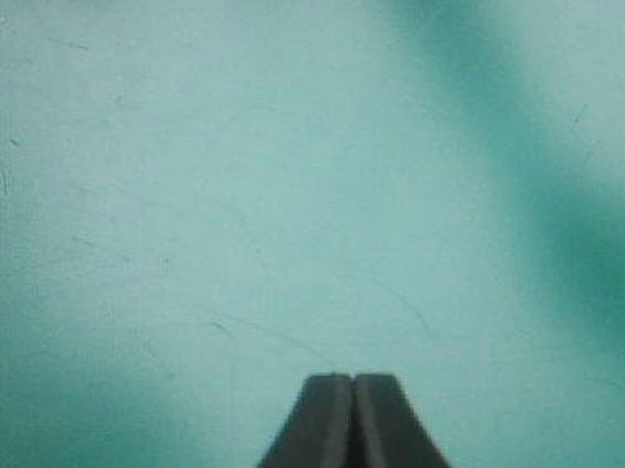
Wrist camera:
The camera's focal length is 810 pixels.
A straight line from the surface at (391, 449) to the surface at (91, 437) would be 22.1 cm long.
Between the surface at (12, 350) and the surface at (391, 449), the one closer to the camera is the surface at (391, 449).
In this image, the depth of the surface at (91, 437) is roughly 29.1 cm.
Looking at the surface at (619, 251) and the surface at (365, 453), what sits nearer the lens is the surface at (365, 453).
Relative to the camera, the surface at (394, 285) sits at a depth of 32.8 cm.
